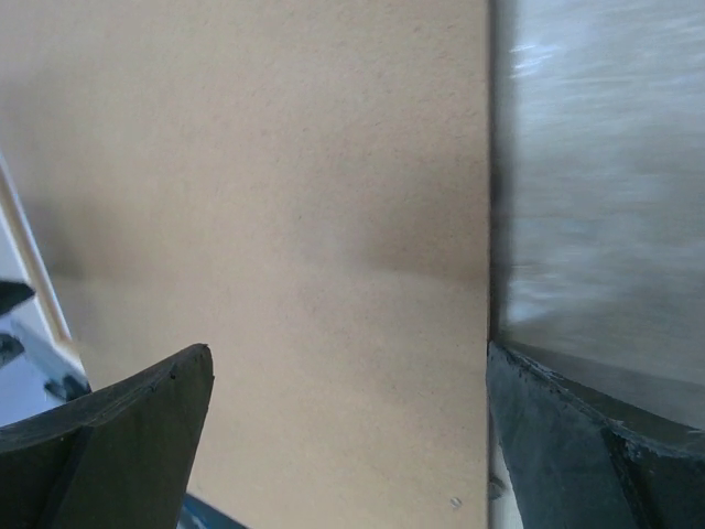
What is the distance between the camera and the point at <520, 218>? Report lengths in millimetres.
approx. 131 mm
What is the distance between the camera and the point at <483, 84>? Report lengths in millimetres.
approx. 124 mm
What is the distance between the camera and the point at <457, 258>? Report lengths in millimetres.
approx. 140 mm
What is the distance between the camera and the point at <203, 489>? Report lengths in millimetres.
approx. 347 mm
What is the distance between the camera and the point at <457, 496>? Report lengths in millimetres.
approx. 177 mm
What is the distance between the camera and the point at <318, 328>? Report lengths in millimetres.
approx. 196 mm
